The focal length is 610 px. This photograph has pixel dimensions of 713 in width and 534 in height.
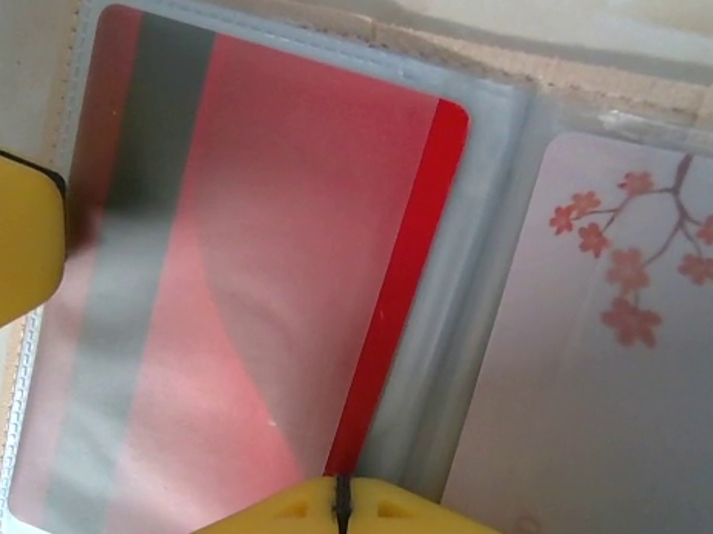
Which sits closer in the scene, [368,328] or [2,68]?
[368,328]

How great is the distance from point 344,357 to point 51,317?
5.7cm

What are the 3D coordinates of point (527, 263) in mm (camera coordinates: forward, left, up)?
(84, -23, 0)

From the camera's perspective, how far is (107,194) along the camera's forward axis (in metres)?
0.101

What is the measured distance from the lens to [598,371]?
80mm

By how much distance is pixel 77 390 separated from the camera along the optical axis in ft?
0.354

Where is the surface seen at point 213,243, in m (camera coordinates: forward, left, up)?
(0.094, 0.022, 0.004)

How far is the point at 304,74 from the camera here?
0.288 ft

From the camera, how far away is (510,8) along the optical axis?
0.084 meters

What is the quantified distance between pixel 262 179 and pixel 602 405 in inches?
2.25

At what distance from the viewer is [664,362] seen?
0.254ft

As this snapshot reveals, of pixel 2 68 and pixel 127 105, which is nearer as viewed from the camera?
pixel 127 105

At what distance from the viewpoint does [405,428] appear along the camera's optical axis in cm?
8.7

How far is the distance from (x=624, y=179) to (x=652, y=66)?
14 mm

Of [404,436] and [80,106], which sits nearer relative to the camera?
[404,436]

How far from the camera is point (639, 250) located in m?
0.079

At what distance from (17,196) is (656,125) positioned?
7.7 cm

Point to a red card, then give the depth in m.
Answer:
[282, 293], 0.091 m
